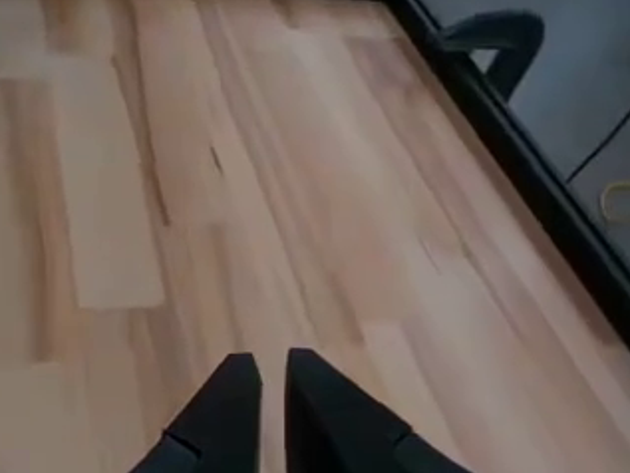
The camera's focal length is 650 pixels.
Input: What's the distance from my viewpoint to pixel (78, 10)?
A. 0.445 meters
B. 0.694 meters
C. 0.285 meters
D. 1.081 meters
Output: A
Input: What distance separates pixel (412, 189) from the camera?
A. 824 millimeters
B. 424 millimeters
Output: B
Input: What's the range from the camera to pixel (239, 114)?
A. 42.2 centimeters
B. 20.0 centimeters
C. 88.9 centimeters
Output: A
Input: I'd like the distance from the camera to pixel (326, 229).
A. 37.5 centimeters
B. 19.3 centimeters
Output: A
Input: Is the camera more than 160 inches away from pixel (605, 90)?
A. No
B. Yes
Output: A
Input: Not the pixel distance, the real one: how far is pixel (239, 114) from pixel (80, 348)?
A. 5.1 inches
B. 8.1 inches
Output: B
